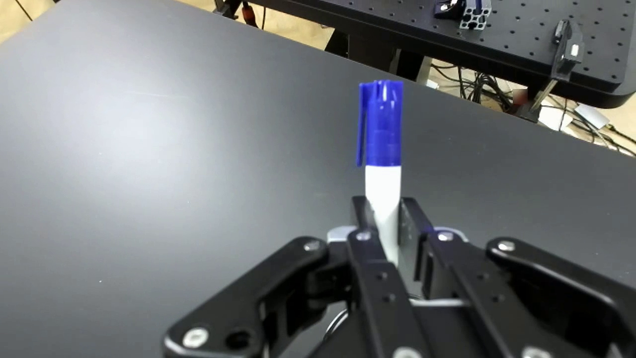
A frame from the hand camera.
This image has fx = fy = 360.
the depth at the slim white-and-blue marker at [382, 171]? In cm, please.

Roughly 16.4 cm from the viewpoint.

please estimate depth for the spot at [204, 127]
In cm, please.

About 41.5 cm.

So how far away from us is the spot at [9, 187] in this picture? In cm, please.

The spot at [9, 187] sits about 39.0 cm away.

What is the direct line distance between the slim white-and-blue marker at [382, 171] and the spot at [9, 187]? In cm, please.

About 42.6 cm apart.

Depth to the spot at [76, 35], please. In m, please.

Its depth is about 0.509 m.

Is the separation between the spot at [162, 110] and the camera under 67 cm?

yes

